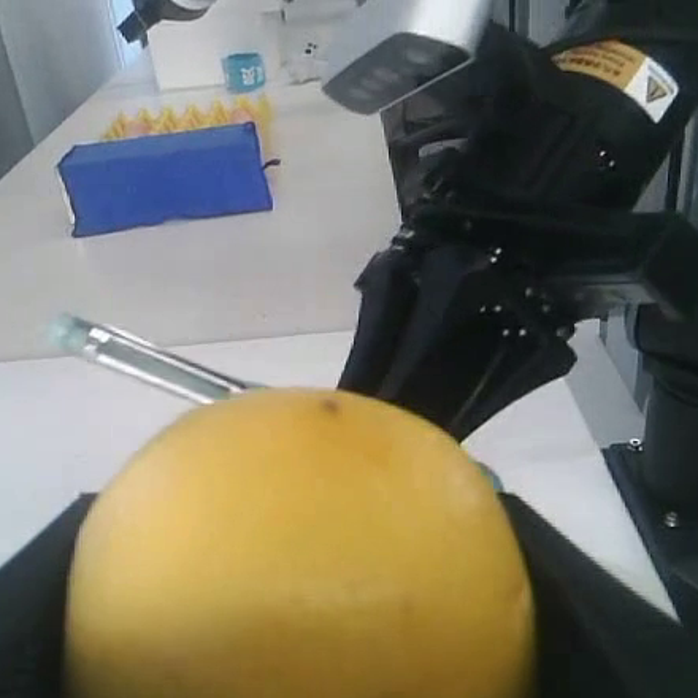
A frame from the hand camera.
> Can you tell me the distance from the gripper's fingers to the lemon near 299,582? Give it in inches.
about 1.6 in
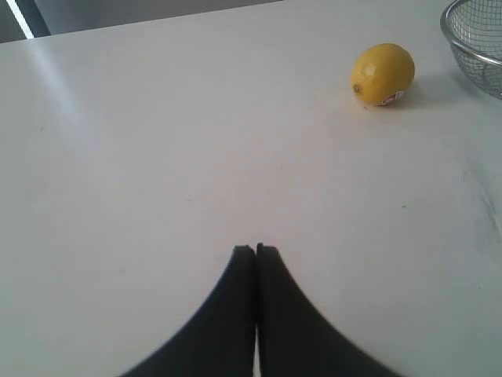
> Can you tell me the distance from the gripper's fingers to the lemon? Give it in inches.
about 11.7 in
